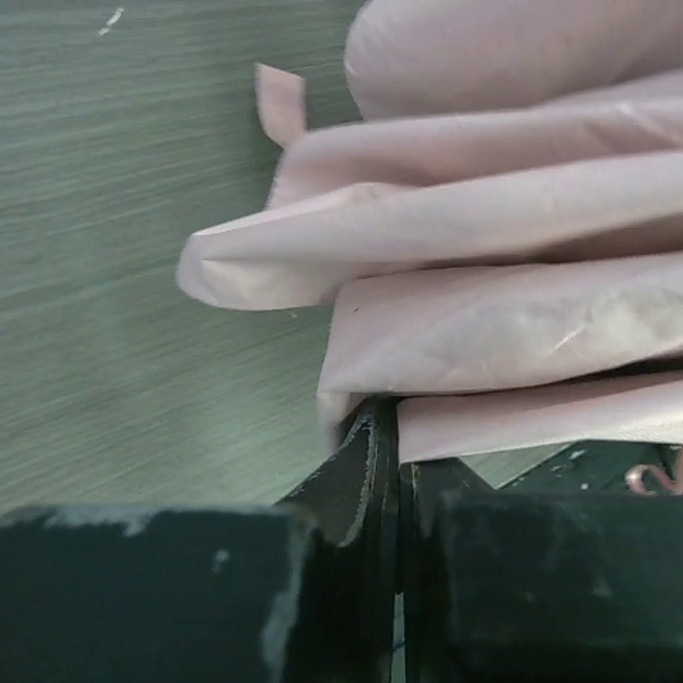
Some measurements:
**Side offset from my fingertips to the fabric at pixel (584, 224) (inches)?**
right by 1.4 in

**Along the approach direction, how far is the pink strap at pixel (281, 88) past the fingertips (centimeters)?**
approx. 28.4 cm

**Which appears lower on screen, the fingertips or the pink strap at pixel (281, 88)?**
the fingertips

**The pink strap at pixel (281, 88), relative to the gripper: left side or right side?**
left

